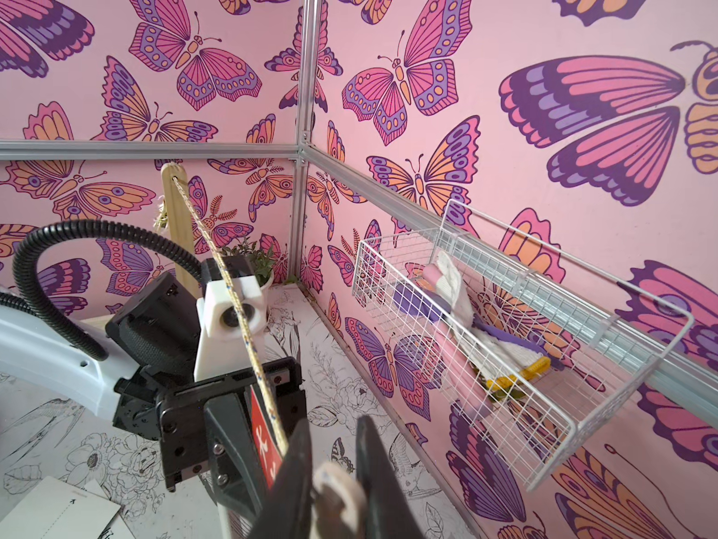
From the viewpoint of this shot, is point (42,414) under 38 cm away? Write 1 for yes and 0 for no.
0
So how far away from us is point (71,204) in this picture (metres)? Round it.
0.60
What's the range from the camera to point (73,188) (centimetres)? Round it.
59
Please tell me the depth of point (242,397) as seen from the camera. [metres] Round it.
0.20
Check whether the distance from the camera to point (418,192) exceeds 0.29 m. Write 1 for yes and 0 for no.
1
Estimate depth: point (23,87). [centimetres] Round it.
48
